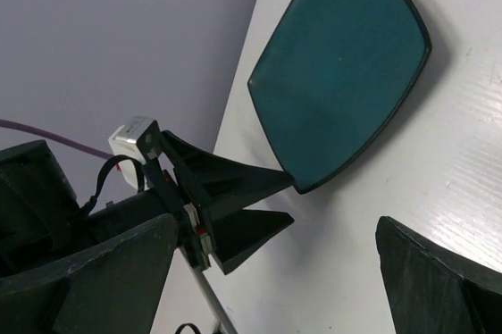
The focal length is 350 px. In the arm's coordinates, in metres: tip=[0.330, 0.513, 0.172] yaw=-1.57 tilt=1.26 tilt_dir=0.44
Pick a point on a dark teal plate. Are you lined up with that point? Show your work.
Dark teal plate: at (345, 56)
Spot straight below the gripper: (451, 229)
Error right in the picture ≈ -0.069 m
Error up in the picture ≈ 0.146 m
Picture right, in the arm's axes = (cos(yaw), sin(yaw)) = (cos(-1.57), sin(-1.57)) = (0.001, -1.000)
Picture up, in the arm's axes = (-sin(yaw), cos(yaw)) = (1.000, 0.001)
Move = error right · picture right + error up · picture up = -0.069 · (0.001, -1.000) + 0.146 · (1.000, 0.001) = (0.146, 0.069) m
Goal = tip + move = (0.330, 0.513) + (0.146, 0.069) = (0.476, 0.582) m
Distance to move = √(0.146² + 0.069²) = 0.161 m
Lined up (within 0.02 m)? 0.161 ≥ 0.02, so no
